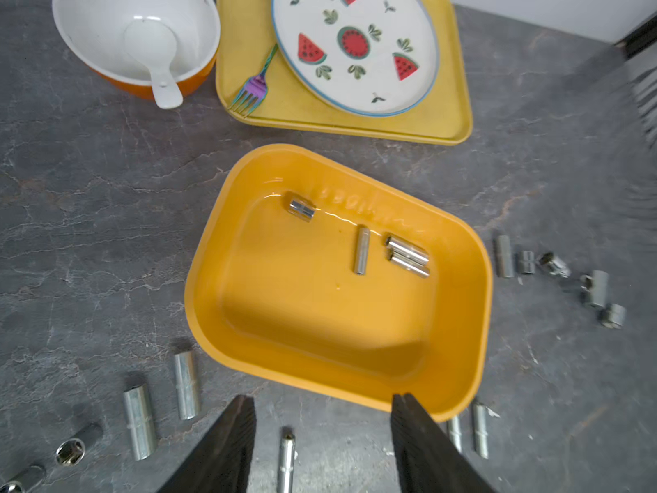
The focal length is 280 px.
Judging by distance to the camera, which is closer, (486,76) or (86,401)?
(86,401)

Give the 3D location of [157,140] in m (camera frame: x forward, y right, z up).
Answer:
(0.257, -0.162, 0.094)

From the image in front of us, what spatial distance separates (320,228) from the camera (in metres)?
0.283

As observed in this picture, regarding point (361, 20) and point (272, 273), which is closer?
point (272, 273)

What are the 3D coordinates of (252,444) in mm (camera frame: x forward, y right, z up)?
(92, -26, -63)

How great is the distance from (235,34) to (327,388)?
0.336 meters

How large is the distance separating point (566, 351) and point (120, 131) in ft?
1.799

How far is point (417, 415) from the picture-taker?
7.8 cm

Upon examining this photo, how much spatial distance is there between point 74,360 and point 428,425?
0.871 ft

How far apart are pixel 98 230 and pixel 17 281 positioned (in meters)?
0.064

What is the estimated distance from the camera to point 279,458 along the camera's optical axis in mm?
237

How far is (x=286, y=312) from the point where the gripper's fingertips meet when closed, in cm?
16.8

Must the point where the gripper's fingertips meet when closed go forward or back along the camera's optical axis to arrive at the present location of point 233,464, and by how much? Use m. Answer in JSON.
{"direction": "back", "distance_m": 0.022}

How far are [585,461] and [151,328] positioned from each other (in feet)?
1.623

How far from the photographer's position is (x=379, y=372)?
0.275 metres

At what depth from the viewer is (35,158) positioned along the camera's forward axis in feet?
0.743

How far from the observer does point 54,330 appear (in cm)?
20.9

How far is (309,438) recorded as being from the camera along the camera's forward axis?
248 millimetres

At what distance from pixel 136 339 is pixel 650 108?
871 mm

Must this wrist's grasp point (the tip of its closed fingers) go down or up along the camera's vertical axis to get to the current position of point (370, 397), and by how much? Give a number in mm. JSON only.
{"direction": "down", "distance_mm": 56}

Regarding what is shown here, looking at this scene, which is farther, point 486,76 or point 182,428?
point 486,76

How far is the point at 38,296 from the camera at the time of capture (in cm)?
21.0

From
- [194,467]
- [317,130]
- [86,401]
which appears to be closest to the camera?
[194,467]

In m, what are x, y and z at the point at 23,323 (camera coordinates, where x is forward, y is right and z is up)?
(0.204, -0.234, -0.055)

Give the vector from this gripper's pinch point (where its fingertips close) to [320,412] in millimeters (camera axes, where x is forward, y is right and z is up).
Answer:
(160, -6, -93)

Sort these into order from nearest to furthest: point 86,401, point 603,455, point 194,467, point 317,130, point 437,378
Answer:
point 194,467, point 86,401, point 437,378, point 317,130, point 603,455

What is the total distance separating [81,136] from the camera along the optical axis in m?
0.239
